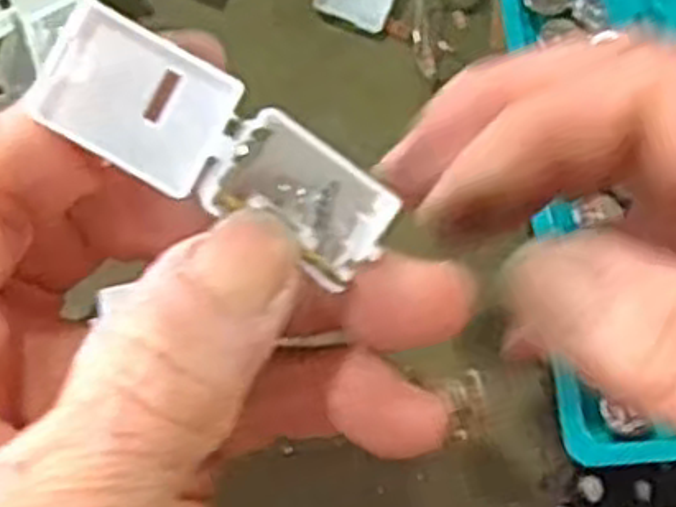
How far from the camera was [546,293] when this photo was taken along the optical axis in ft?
0.569

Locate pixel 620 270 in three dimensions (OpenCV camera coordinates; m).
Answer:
(0.043, 0.003, 0.169)

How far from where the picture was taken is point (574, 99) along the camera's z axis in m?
0.180

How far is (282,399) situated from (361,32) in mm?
133

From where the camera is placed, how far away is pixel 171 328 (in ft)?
0.471

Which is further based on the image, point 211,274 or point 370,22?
point 370,22

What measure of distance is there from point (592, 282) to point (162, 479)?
0.242 feet

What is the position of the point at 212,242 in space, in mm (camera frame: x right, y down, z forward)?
(-18, -2, 154)

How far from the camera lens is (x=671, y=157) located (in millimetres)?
176

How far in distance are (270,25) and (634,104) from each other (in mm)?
132

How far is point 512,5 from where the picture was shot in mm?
280

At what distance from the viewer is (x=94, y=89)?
0.157 meters

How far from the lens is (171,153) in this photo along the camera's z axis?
15.8 cm

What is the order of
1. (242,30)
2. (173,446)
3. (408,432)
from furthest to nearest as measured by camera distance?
(242,30), (408,432), (173,446)

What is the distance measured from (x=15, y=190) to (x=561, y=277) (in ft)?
0.283

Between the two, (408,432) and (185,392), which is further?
(408,432)

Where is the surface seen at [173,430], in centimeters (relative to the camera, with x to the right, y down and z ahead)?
(-2.2, 2.3, 14.0)

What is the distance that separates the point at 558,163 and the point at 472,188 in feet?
0.047

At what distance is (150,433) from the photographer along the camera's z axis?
0.453 feet

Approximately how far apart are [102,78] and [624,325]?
8.5cm

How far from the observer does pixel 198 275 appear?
0.495 feet

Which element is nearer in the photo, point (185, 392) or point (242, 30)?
point (185, 392)

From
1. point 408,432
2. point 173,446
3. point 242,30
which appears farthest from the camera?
point 242,30
